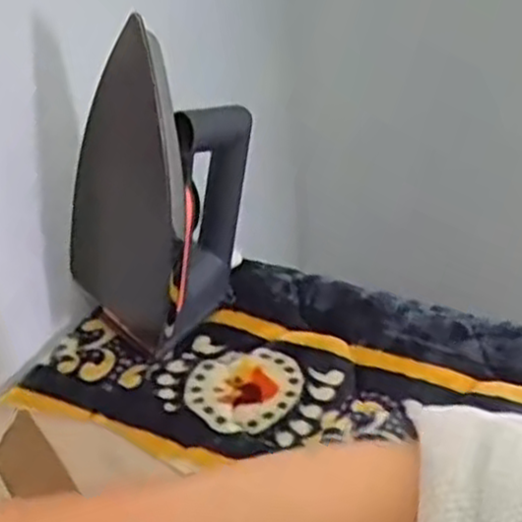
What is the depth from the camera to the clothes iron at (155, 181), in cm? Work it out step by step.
Edges: (157, 39), (117, 322)
Actual size across the line of sight ≈ 20.2 cm
Size in pixels = √((157 − 117)² + (322 − 39)²) = 286 px
Focal length ≈ 760 px
Depth = focal length × actual size / size in pixels = 760 × 20.2 / 286 = 53.7 cm
